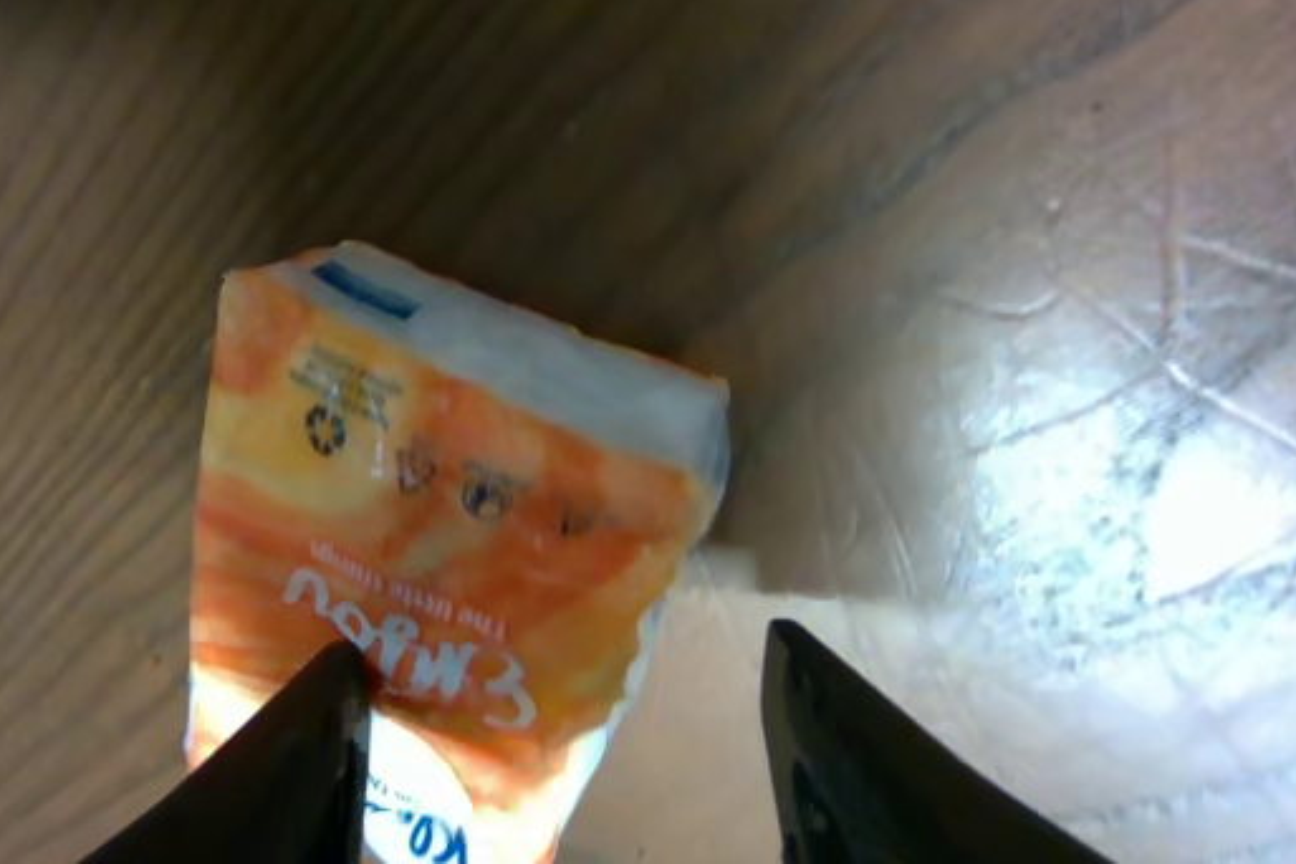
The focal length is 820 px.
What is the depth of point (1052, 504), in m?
0.094
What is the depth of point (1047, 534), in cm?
9.5
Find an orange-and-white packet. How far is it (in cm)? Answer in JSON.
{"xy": [440, 536], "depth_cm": 8.2}
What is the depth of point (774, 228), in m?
0.090
